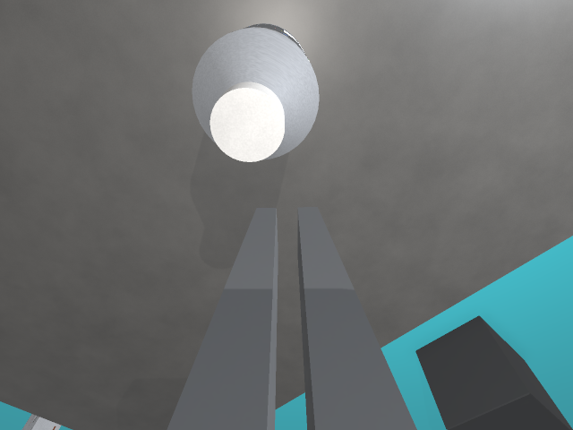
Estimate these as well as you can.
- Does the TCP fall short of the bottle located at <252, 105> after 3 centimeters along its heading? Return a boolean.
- True
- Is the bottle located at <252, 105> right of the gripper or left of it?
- Left
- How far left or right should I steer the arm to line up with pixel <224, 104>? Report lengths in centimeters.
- Left 2.4 centimeters
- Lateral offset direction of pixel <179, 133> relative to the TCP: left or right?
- Left
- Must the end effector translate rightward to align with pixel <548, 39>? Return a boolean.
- True
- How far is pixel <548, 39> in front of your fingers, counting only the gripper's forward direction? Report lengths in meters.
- Approx. 0.217 meters
